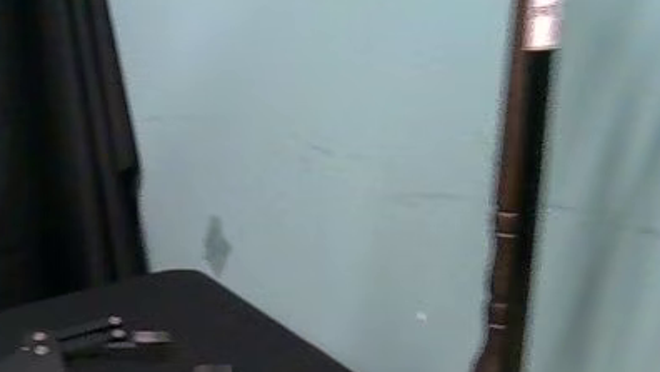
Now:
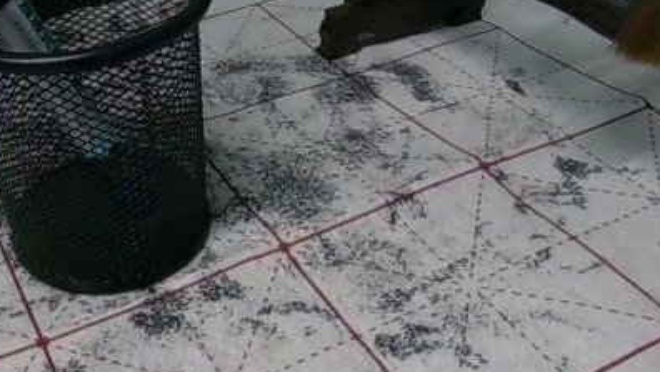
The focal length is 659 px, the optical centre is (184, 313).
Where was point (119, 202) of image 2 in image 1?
out of view
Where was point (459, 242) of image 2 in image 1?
out of view
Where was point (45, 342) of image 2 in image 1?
out of view
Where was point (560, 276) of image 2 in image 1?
out of view
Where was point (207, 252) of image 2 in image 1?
out of view
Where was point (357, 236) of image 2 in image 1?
out of view
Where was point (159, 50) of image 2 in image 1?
out of view
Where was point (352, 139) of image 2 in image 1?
out of view
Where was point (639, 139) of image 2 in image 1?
out of view
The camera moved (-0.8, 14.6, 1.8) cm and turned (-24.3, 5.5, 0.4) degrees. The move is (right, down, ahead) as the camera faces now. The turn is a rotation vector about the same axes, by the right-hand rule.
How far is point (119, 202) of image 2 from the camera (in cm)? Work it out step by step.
Match in image 1: out of view, so can't triangulate
Depth by eye ≈ 22.5 cm
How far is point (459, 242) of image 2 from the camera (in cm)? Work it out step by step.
Match in image 1: out of view, so can't triangulate
Depth by eye ≈ 25.8 cm
